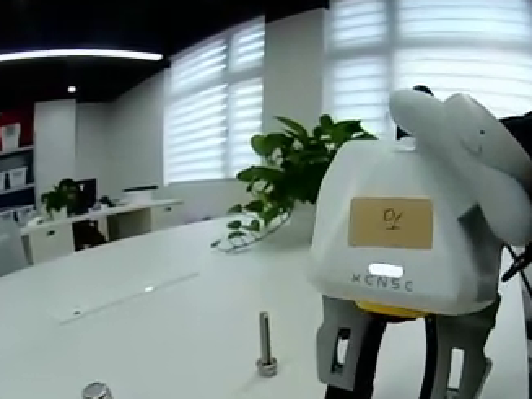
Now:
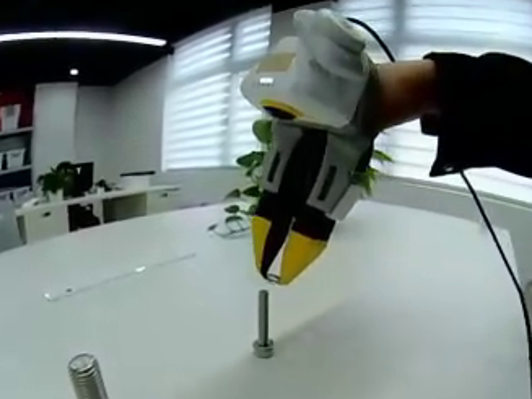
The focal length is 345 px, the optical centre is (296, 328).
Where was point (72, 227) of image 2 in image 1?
[77, 245]
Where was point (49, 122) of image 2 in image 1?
[50, 140]
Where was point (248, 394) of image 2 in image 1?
out of view
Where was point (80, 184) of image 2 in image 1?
[83, 201]
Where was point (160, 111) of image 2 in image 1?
[159, 125]
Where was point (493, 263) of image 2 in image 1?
hidden
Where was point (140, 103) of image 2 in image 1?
[139, 118]
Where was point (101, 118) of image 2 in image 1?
[101, 134]
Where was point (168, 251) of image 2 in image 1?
[173, 270]
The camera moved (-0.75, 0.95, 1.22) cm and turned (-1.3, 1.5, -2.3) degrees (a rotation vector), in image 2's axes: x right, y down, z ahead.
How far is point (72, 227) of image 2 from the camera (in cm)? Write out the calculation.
In image 1: (77, 245)
Lens distortion: too large to triangulate
Depth by eye: about 257.3 cm
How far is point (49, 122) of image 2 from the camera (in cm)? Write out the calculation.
In image 1: (50, 140)
Lens distortion: too large to triangulate
Depth by eye: about 357.6 cm
